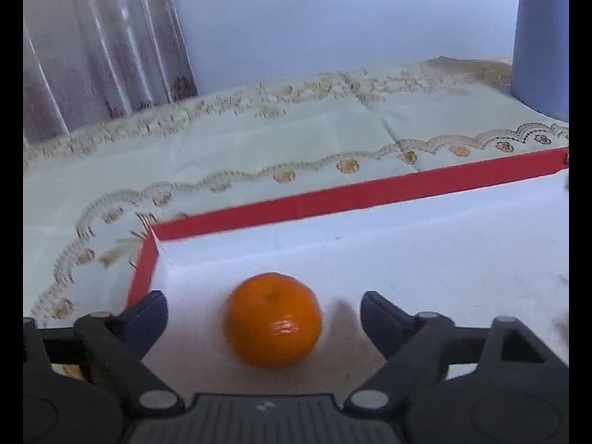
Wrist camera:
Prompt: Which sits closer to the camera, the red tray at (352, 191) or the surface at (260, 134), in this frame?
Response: the red tray at (352, 191)

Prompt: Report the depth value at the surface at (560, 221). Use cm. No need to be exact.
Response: ~21 cm

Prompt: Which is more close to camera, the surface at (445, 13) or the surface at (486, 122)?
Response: the surface at (486, 122)

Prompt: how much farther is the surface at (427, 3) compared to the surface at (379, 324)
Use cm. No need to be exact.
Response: ~69 cm

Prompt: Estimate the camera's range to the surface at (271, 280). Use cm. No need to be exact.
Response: ~16 cm

